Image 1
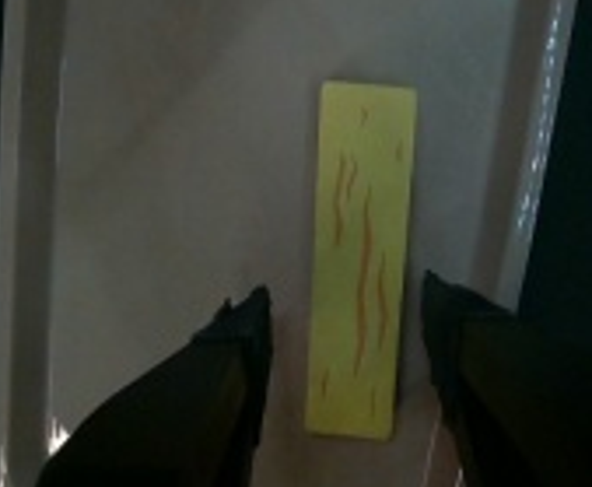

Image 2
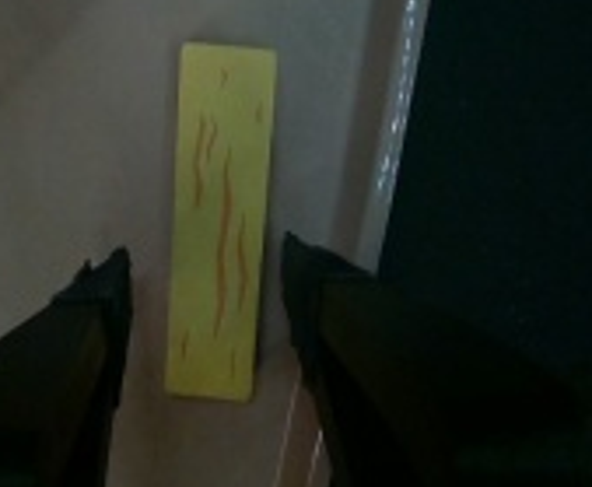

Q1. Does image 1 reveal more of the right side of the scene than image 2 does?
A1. No

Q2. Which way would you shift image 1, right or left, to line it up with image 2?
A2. Left

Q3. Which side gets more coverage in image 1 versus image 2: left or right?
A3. Left

